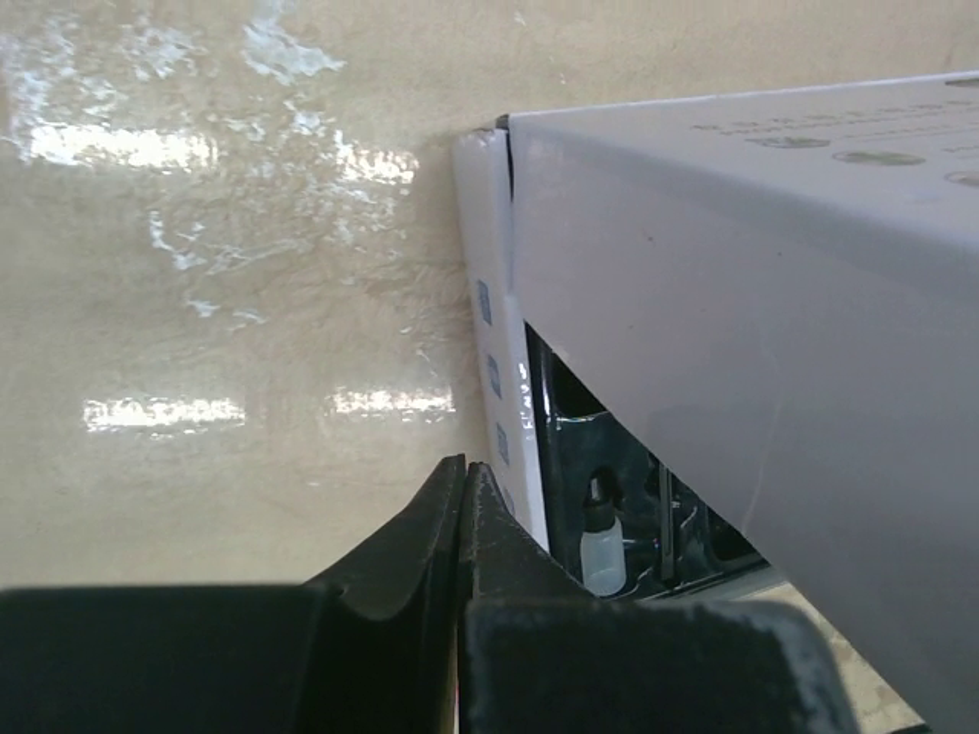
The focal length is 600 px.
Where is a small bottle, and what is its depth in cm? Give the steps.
Pixel: (603, 551)
Opposite edges: (581, 537), (621, 533)
Size in the image = √((621 - 581)² + (537 - 533)²) = 40 px
True size ≈ 1.6 cm
Distance from the camera = focal length × true size / size in the image = 600 × 1.6 / 40 = 24.0 cm
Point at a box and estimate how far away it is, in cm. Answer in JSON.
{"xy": [750, 266], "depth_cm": 8.9}
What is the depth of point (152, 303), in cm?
21.6
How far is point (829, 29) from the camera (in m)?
0.265
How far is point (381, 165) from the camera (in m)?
0.226
